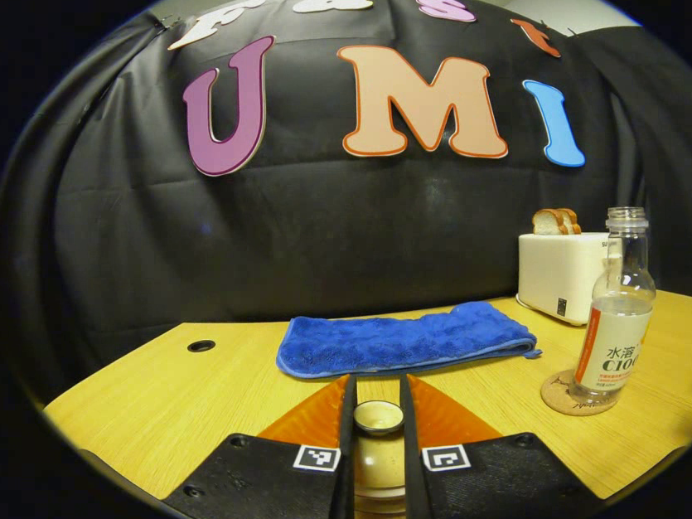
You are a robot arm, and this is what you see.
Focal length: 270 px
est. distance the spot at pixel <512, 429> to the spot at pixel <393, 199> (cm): 43.4
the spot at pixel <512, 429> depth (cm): 14.0
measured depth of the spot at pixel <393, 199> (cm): 46.7
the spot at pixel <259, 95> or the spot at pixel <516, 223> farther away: spot at pixel <516, 223>
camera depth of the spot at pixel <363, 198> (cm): 46.8
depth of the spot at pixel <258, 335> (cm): 45.8
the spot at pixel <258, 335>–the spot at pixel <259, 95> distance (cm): 47.7
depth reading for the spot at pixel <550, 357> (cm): 22.8
